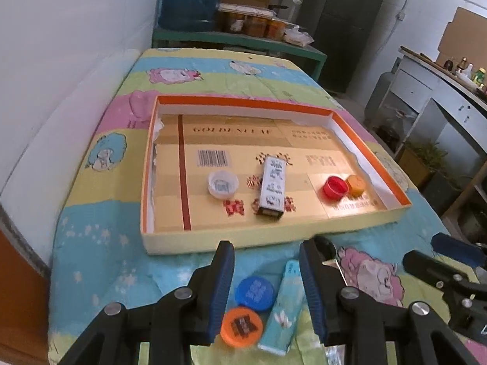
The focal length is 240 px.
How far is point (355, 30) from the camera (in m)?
1.784
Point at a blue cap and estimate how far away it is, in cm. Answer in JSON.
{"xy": [255, 292], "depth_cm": 16.6}
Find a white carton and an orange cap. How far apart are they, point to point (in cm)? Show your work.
White carton: pixel (273, 187), depth ~ 24.8 cm
Orange cap: pixel (240, 326), depth ~ 14.4 cm
Gap in the image plane ~ 9.8 cm
Depth gap = 24.8 - 14.4 = 10.4 cm
Distance = sqrt(gap in the image plane**2 + depth gap**2) = sqrt(9.8**2 + 10.4**2) = 14.3 cm
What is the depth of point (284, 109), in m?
0.378
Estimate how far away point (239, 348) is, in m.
0.141
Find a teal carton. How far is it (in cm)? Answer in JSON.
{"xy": [285, 307], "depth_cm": 16.6}
